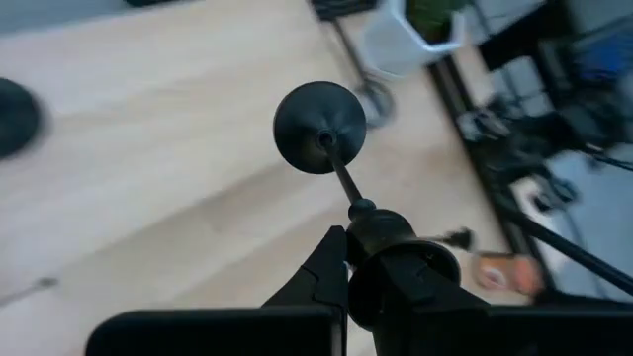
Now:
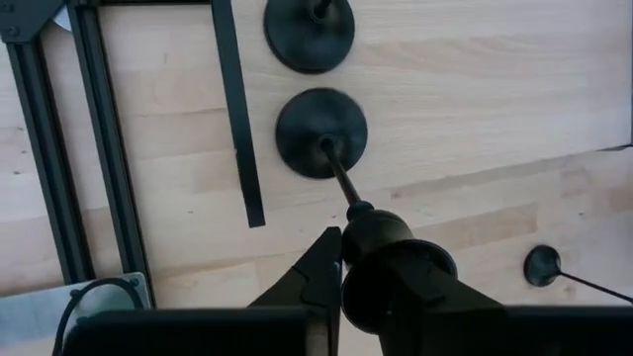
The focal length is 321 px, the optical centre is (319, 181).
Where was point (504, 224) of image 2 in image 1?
[339, 218]
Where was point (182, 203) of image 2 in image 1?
out of view
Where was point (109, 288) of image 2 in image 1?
out of view
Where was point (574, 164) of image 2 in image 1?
[379, 146]
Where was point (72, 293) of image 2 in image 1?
out of view
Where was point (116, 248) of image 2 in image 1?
out of view
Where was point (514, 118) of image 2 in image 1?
[245, 133]
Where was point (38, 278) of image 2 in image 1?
out of view
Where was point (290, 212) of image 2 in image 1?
[107, 287]
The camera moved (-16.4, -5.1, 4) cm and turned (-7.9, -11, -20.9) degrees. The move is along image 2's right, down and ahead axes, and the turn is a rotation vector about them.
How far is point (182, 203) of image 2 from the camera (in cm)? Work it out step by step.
Match in image 1: out of view, so can't triangulate
Depth ≈ 36.6 cm
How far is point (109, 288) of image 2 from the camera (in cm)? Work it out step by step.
Match in image 1: out of view, so can't triangulate
Depth ≈ 33.5 cm
